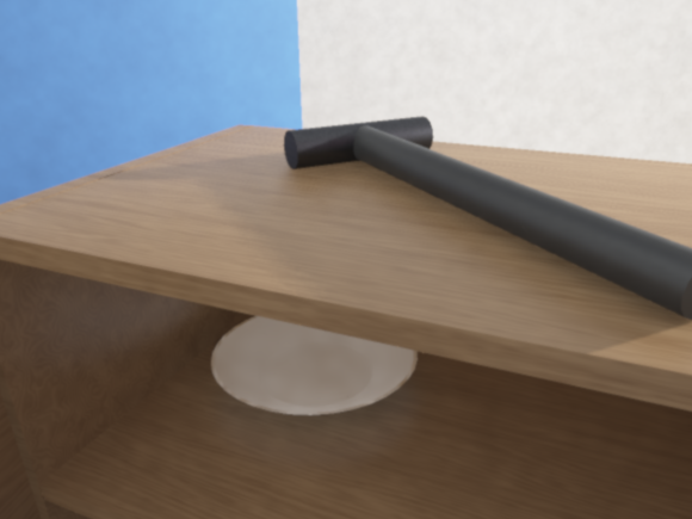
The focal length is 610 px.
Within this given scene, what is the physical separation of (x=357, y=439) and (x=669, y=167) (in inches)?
11.60

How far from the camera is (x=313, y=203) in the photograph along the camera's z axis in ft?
1.196

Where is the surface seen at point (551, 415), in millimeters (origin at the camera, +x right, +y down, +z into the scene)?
(159, 121, 464)

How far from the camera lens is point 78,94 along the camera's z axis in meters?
1.041

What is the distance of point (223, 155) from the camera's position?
474 millimetres

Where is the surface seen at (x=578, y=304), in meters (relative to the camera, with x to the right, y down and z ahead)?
(0.093, 0.018, 0.243)

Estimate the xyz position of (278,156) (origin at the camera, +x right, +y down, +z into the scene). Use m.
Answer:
(-0.051, -0.078, 0.468)

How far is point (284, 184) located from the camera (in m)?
0.401

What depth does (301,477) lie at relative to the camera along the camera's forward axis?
15.97 inches

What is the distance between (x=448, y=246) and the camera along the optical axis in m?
0.301

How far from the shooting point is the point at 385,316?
238 millimetres

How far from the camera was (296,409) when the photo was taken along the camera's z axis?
1.493 feet

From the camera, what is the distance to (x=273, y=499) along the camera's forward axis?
1.273 feet
